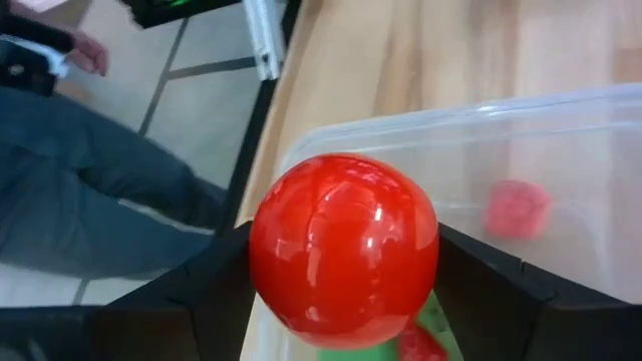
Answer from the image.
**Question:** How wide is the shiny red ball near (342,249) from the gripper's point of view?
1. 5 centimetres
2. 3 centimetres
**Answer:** 1

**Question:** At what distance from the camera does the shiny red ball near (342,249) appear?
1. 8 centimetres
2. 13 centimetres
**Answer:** 1

